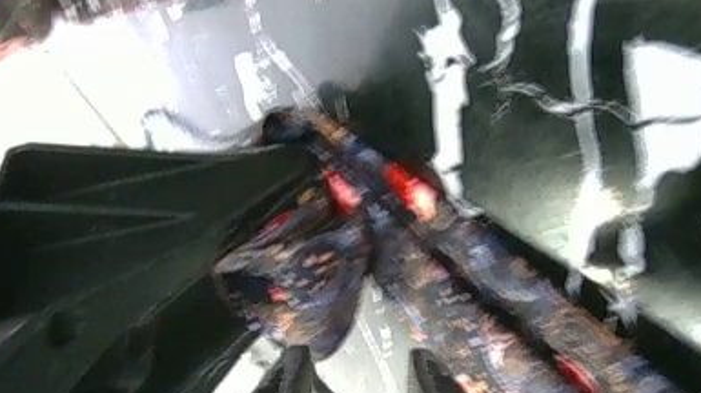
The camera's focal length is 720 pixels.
Measured only along the gripper's pointing direction, how far away from the fingertips is the patterned fabric at [430, 257], in metres? Round it. Just the number. -> 0.03
